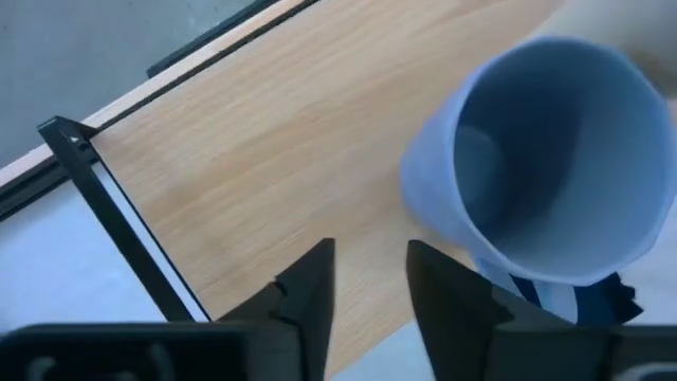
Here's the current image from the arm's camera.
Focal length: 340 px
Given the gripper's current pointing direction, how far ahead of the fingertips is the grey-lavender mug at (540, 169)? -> 66 mm
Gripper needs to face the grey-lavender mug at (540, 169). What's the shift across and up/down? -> right: 87 mm and up: 10 mm
